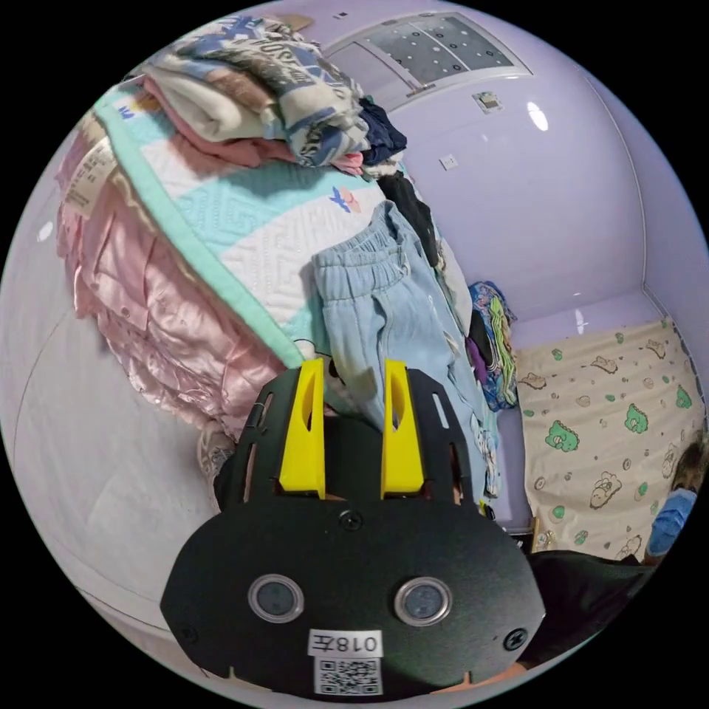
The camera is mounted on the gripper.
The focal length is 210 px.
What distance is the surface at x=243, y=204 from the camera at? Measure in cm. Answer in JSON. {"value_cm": 13}
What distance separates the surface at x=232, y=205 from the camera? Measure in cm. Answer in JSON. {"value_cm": 12}
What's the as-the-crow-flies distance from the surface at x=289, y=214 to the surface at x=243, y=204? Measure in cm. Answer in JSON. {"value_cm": 5}
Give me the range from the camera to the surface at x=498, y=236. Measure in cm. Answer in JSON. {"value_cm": 124}
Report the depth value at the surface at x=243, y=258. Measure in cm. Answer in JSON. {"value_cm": 14}
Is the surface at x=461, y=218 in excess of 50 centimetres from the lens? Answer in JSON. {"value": true}
